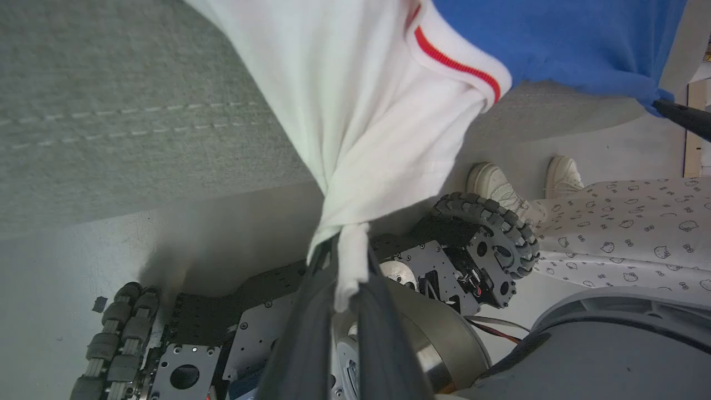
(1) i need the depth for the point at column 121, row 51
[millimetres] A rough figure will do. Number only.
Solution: 76
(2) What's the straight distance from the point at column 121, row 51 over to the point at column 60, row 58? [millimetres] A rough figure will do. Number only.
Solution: 15
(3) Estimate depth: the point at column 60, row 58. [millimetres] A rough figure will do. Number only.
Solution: 69
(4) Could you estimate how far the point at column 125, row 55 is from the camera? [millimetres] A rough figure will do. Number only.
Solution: 77
